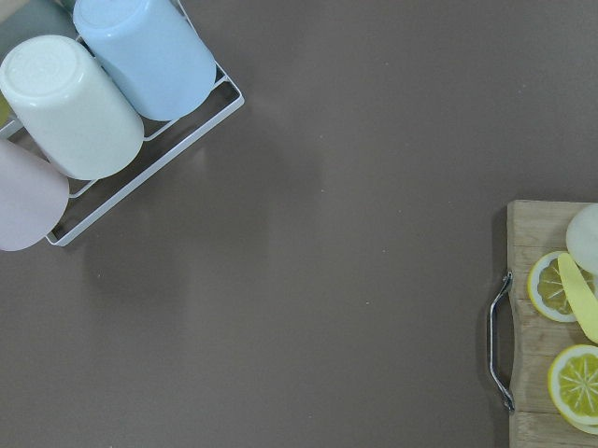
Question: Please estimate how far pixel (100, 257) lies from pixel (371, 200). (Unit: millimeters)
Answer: I'd say 259 mm.

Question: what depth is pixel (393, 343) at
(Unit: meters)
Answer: Roughly 0.377 m from the viewpoint.

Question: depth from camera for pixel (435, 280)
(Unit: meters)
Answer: 0.382 m from the camera.

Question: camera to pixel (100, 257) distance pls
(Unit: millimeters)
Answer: Roughly 409 mm.

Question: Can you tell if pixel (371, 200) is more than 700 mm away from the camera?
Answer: nope

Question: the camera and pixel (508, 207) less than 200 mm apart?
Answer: nope

